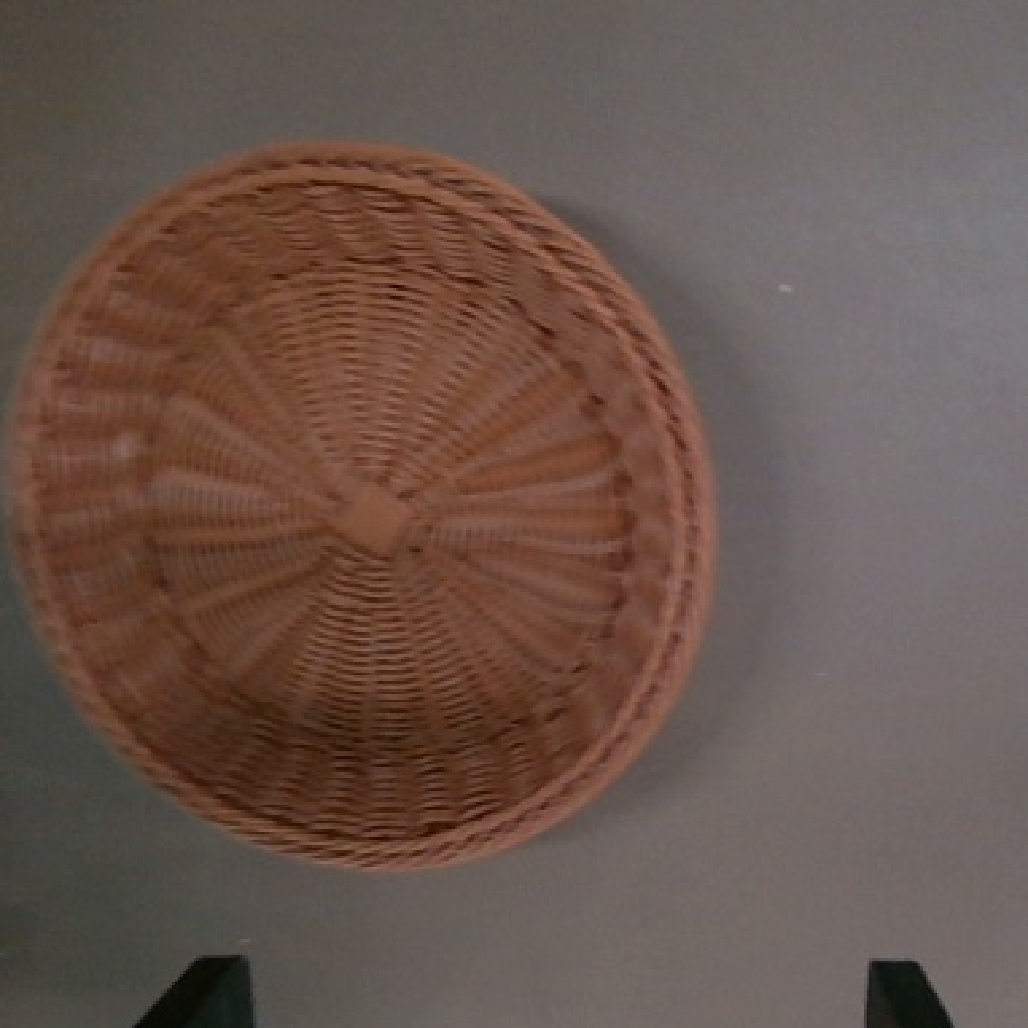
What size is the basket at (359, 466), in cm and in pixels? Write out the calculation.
Real size ≈ 28.9 cm
Edges: (359, 146), (359, 865)
Size in the image = 865 - 146 = 719 px
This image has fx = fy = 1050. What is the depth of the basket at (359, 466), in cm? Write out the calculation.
Depth = focal length × real size / size in the image = 1050 × 28.9 / 719 = 42.2 cm
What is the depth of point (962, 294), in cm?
43.5
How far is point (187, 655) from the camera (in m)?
0.478
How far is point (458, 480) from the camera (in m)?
0.451
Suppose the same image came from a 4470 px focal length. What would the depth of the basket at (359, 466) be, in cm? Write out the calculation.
Depth = focal length × real size / size in the image = 4470 × 28.9 / 719 = 179.7 cm
